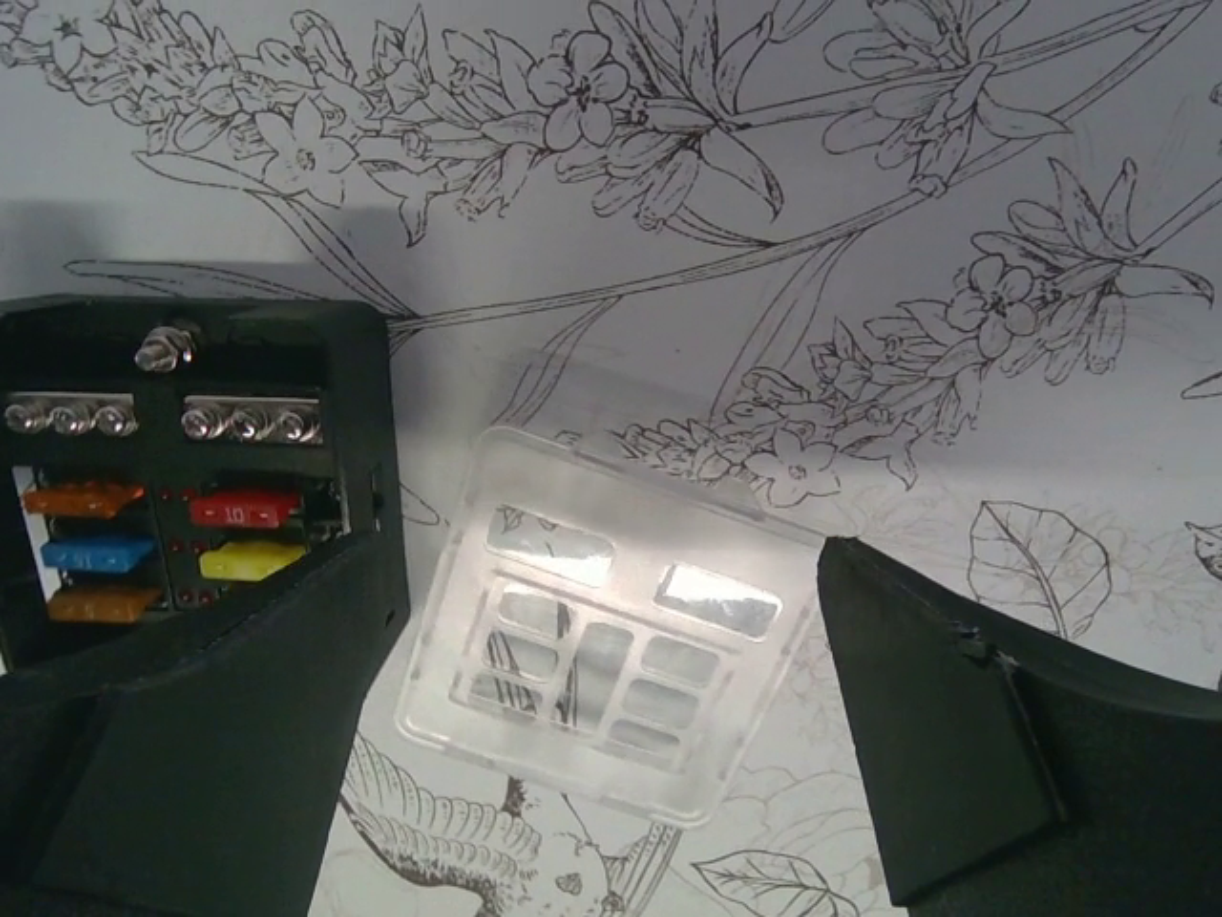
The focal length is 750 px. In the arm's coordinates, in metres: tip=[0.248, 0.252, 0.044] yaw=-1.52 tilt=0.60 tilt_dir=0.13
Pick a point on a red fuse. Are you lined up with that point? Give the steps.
Red fuse: at (231, 507)
Spot straight below the gripper: (602, 493)
Offset right in the image ≈ -0.075 m
Offset up in the image ≈ 0.008 m
Image right, in the arm's axes = (cos(yaw), sin(yaw)) = (cos(-1.52), sin(-1.52)) = (0.051, -0.999)
Image up, in the arm's axes = (-sin(yaw), cos(yaw)) = (0.999, 0.051)
Move = offset right * image right + offset up * image up = -0.075 * (0.051, -0.999) + 0.008 * (0.999, 0.051) = (0.004, 0.075) m
Goal = tip + move = (0.248, 0.252) + (0.004, 0.075) = (0.252, 0.327) m
Distance to move = sqrt(0.004^2 + 0.075^2) = 0.075 m
Lined up (within 0.02 m)? 0.075 >= 0.02, so no
